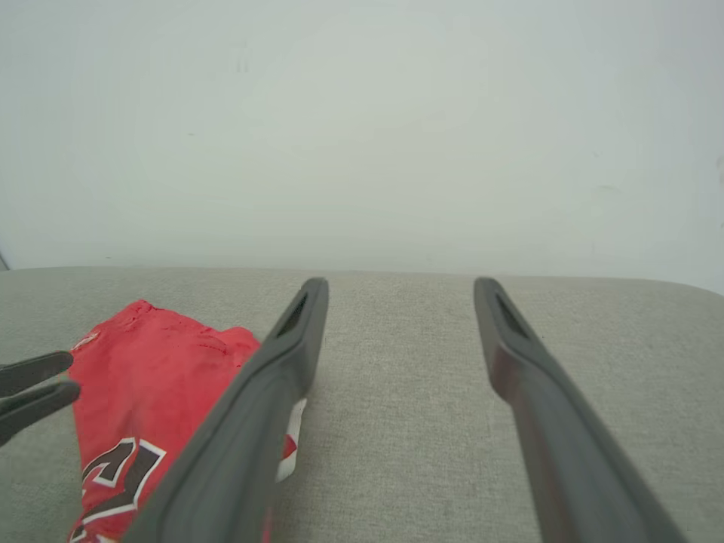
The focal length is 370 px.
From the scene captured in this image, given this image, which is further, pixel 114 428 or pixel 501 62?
pixel 501 62

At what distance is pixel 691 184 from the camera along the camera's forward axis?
0.49 m

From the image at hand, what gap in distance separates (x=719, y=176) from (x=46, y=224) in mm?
1176

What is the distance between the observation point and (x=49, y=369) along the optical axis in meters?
0.21

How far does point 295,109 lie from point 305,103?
1.9 cm

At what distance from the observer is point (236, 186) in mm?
632

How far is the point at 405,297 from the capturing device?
41.5cm

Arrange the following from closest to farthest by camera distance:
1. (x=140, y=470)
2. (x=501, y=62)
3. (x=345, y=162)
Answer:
1. (x=140, y=470)
2. (x=501, y=62)
3. (x=345, y=162)

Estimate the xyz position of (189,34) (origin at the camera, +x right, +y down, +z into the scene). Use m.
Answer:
(-0.245, -0.337, 0.532)

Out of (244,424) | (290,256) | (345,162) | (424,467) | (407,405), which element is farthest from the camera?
(290,256)

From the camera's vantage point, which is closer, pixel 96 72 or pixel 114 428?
pixel 114 428

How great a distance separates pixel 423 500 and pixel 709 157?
605mm

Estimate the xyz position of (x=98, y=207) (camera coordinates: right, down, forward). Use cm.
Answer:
(-48.5, -11.9, 71.0)

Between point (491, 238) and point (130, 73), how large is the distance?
0.61 meters

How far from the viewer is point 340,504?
0.22m

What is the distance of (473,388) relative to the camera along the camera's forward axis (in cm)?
28.4

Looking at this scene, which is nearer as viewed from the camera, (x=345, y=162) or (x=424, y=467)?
(x=424, y=467)

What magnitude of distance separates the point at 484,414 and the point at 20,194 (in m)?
0.91

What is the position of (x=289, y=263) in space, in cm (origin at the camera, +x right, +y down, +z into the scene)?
(-13.1, -1.5, 68.6)

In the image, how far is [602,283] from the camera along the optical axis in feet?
1.40

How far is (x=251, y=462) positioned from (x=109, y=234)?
82.0cm

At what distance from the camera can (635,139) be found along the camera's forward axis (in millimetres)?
480

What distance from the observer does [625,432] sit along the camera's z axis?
240mm
